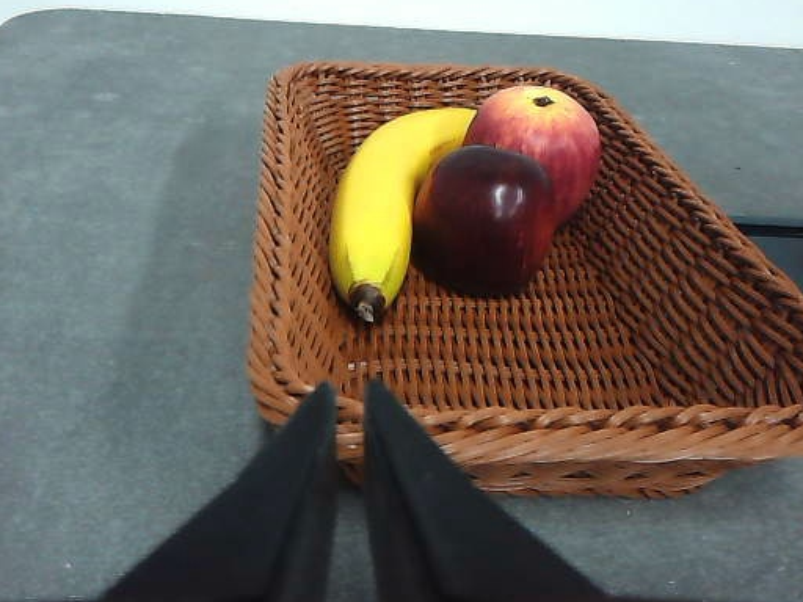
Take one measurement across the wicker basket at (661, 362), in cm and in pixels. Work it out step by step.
Actual size ≈ 19.4 cm
Opposite edges: (254, 271), (798, 290)
Size in the image = √((798 - 254)² + (290 - 271)²) = 544 px
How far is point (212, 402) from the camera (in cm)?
28.4
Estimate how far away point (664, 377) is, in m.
0.289
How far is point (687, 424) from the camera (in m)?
0.202
